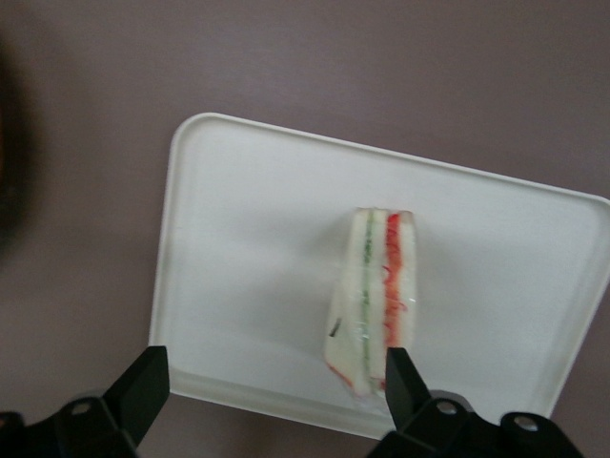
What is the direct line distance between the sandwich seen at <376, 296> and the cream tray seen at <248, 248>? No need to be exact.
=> roughly 128 millimeters
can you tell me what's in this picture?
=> a wrapped sandwich wedge sits on a white tray on a brownish surface, with two black gripper fingers at the bottom edge and something dark at the left.
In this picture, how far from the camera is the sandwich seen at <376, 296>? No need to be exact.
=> roughly 261 millimeters
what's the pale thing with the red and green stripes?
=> it looks like a sandwich cut into a wedge.
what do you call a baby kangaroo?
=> a baby kangaroo is called a joey.
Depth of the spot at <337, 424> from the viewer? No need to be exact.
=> roughly 363 millimeters
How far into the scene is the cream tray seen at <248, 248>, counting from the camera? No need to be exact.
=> roughly 332 millimeters
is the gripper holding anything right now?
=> no, it's open and empty
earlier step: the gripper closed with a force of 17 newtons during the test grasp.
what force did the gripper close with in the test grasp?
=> 17 newtons
